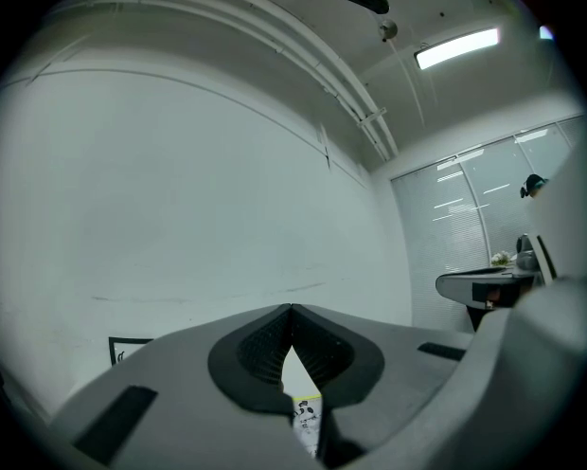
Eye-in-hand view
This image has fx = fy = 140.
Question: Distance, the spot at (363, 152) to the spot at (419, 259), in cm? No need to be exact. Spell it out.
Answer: Two hundred fifteen centimetres

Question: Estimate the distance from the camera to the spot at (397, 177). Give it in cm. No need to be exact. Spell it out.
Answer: One hundred ninety-four centimetres

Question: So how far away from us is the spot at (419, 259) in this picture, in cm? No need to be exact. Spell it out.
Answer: One hundred sixty-one centimetres

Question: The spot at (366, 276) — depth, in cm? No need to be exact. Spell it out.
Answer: One hundred twenty-eight centimetres

